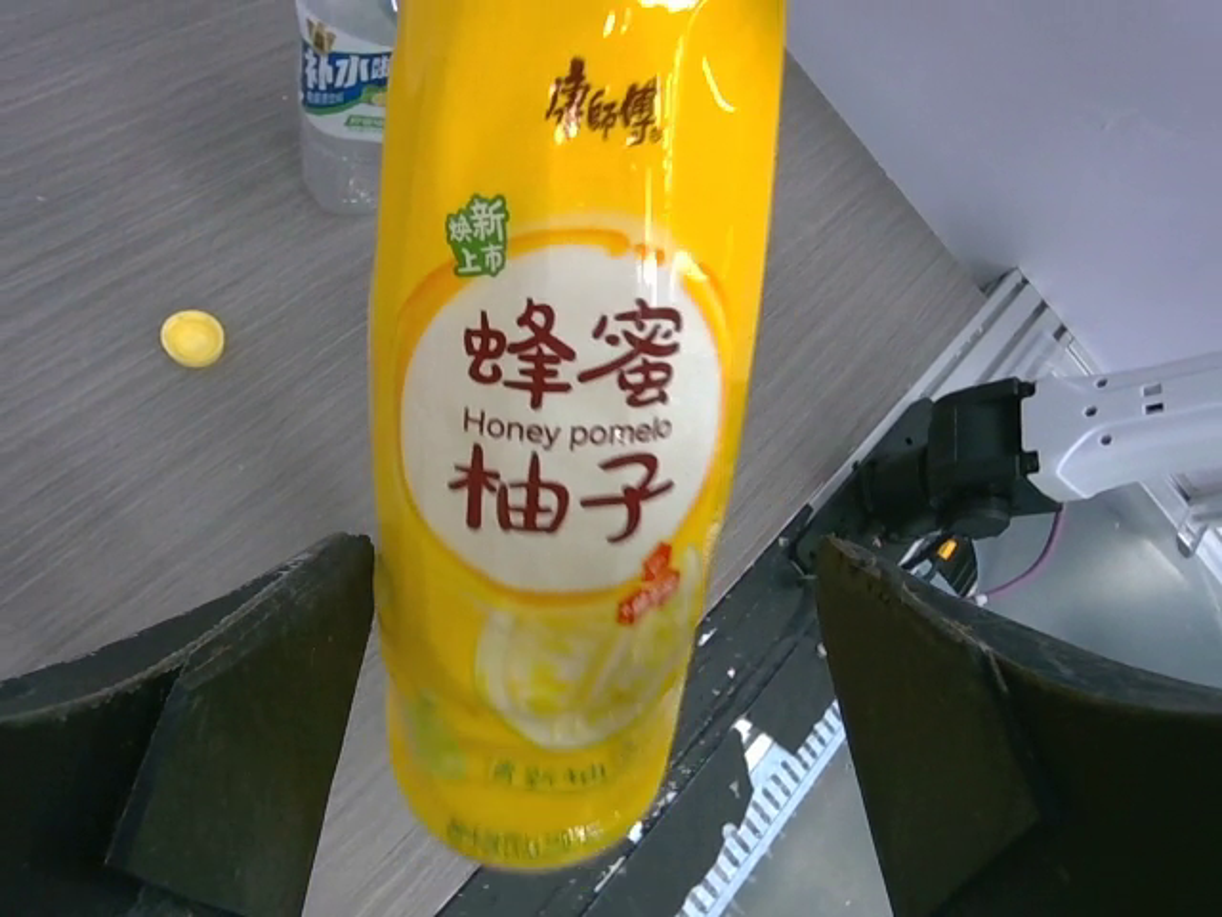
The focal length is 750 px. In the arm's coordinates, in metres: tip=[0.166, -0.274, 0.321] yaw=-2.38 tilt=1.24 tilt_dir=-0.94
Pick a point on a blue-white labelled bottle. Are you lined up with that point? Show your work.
Blue-white labelled bottle: pixel (344, 96)
Spot straight below the gripper: (596, 554)
Error right in the image ≈ -0.066 m
Error up in the image ≈ 0.266 m
Image right, in the arm's axes = (cos(yaw), sin(yaw)) = (cos(-2.38), sin(-2.38)) = (-0.724, -0.690)
Image up, in the arm's axes = (-sin(yaw), cos(yaw)) = (0.690, -0.724)
Move = error right · image right + error up · image up = -0.066 · (-0.724, -0.690) + 0.266 · (0.690, -0.724) = (0.231, -0.147) m
New position = tip + move = (0.166, -0.274) + (0.231, -0.147) = (0.397, -0.421) m
Length of the move = √(0.231² + (-0.147)²) = 0.274 m
Lined up (within 0.02 m)? 0.274 ≥ 0.02, so no
